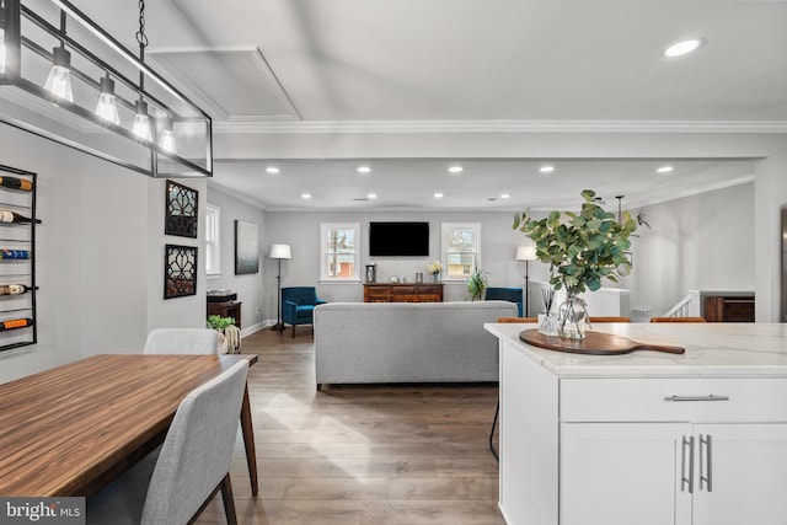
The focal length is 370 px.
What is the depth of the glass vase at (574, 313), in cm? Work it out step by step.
Edges: (573, 293), (572, 340)
Actual span ≈ 19.4 cm
Apparent span = √((573 - 572)² + (340 - 293)²) = 47 px
Distance = focal length × actual span / apparent span = 370 × 19.4 / 47 = 152.7 cm
